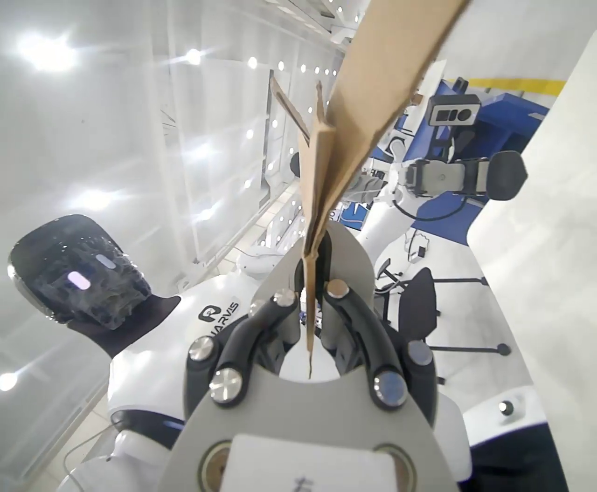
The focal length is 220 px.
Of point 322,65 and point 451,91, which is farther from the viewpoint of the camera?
point 322,65

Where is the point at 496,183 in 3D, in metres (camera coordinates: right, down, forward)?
(0.242, -0.064, 0.271)

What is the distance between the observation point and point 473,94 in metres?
0.306

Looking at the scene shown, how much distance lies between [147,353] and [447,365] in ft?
6.265

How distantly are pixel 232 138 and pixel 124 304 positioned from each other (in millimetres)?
5336

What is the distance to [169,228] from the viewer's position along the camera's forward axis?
426.9 centimetres

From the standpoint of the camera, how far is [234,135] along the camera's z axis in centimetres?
504.7

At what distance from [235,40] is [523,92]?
4.974 m

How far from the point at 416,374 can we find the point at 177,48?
5108 millimetres

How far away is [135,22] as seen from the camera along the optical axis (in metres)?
2.859

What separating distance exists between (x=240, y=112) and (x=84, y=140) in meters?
3.074

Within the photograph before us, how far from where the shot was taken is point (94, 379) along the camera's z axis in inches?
133.43

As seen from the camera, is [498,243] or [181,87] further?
[181,87]

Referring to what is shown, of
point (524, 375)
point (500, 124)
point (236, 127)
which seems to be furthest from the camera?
point (236, 127)

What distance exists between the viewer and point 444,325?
1.769 meters

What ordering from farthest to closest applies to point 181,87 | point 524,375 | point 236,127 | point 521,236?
point 236,127
point 181,87
point 524,375
point 521,236

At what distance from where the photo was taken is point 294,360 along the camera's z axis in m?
0.370

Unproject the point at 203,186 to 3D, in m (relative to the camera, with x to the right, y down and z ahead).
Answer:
(-2.139, -1.049, 4.738)

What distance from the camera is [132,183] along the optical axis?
3505mm

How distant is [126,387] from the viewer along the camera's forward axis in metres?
0.300

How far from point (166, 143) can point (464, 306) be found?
4733mm

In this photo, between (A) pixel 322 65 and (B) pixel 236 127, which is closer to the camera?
(B) pixel 236 127

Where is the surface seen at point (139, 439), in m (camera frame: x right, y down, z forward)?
(-0.217, 0.271, 0.263)
